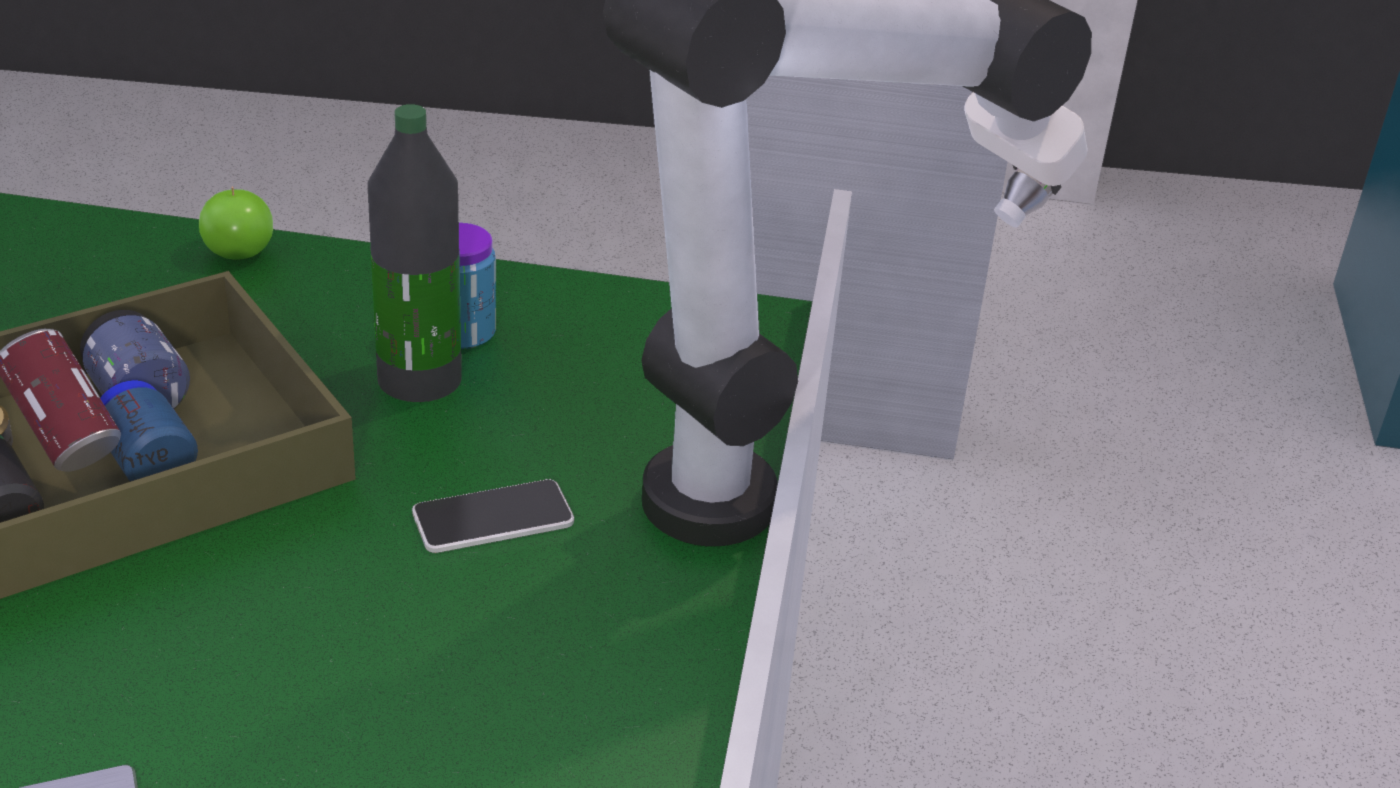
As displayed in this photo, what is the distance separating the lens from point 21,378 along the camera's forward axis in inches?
64.91

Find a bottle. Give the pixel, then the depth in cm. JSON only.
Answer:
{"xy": [415, 264], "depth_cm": 176.8}

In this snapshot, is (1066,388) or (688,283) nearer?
(688,283)

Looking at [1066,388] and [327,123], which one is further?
[327,123]

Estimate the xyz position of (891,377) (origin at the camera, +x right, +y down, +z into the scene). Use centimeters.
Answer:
(33.1, -2.9, 310.9)

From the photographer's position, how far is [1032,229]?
3881 mm

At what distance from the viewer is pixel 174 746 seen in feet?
4.793

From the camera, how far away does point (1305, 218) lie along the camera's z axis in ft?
13.111

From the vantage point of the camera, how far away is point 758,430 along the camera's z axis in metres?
1.654

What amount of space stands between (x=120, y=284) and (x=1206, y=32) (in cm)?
268.6

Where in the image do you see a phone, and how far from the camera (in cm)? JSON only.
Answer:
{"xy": [492, 515], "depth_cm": 171.0}

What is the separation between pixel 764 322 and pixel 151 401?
2.224ft

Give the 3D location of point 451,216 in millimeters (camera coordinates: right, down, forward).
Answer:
(-244, -174, 1764)

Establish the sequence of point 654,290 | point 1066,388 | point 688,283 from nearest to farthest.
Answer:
1. point 688,283
2. point 654,290
3. point 1066,388

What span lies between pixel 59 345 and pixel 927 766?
1.427 meters

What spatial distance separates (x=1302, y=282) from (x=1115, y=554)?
1.075 m

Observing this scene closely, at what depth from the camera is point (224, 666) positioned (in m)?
1.538

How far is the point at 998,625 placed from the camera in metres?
2.845

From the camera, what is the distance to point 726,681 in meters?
1.560
